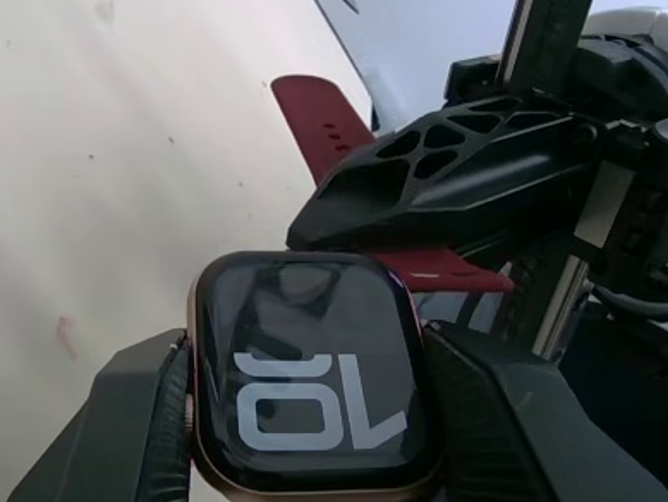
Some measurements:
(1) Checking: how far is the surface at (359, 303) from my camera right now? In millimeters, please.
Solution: About 101 millimeters
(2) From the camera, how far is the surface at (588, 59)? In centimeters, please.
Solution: About 15.0 centimeters
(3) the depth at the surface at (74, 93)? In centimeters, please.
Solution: About 19.9 centimeters
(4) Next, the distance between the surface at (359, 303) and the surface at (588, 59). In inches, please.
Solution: About 3.3 inches
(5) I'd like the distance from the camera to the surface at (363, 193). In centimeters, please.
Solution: About 12.4 centimeters
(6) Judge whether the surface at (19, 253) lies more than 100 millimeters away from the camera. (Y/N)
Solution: Y
